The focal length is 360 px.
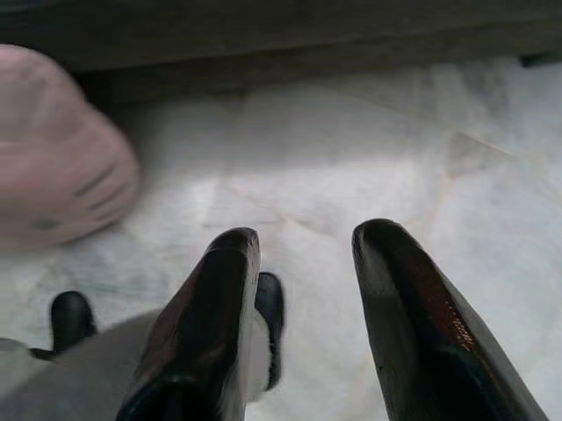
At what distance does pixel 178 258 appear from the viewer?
2.065ft

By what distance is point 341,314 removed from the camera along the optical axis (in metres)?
0.607

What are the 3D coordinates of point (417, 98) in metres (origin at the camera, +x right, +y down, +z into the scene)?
(0.268, -0.212, 0.682)

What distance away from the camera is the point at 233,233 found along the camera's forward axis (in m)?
0.089

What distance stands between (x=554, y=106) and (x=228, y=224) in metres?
0.673

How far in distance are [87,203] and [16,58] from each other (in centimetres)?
22.4

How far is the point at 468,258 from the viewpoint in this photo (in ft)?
2.041

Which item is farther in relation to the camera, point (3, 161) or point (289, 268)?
point (289, 268)

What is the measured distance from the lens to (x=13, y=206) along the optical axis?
46.0cm

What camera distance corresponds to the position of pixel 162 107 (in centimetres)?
73.8

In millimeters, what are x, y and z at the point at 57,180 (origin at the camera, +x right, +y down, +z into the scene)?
(-291, -36, 458)

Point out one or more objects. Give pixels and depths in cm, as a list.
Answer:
- pink pillow [57,145]: 43.0 cm

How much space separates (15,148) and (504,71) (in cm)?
83.7

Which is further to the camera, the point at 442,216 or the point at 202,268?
the point at 442,216

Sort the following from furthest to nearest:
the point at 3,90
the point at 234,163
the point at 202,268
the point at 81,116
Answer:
the point at 234,163, the point at 81,116, the point at 3,90, the point at 202,268

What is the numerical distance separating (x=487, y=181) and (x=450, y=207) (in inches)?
3.59

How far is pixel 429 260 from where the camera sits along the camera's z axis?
0.245 feet

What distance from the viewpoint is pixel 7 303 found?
625mm
